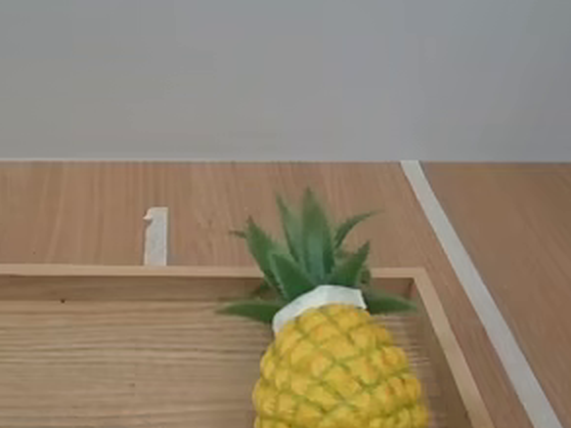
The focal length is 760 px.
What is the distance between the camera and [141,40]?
455mm

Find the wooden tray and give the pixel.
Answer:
(20, 401)

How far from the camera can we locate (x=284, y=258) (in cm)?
30.1

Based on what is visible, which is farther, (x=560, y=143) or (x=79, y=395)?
(x=560, y=143)

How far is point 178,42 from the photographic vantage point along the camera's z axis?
0.46m

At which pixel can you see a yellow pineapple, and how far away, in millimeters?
(341, 405), 239 millimeters

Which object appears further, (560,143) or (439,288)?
(560,143)

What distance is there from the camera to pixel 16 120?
1.546 feet

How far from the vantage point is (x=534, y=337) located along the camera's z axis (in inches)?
14.68

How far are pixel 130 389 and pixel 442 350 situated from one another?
13.2cm

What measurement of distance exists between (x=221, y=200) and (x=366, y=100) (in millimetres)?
114

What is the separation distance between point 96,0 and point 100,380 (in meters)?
0.23

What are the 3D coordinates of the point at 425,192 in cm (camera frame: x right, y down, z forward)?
(8.6, -1.3, 48.6)

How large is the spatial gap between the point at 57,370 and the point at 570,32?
365 millimetres

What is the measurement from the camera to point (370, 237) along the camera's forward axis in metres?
0.44

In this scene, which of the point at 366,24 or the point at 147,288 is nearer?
the point at 147,288

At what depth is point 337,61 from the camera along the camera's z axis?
0.48 m

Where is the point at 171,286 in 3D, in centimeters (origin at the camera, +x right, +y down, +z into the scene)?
(-5.4, 3.4, 35.4)

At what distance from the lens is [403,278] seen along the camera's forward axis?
365mm
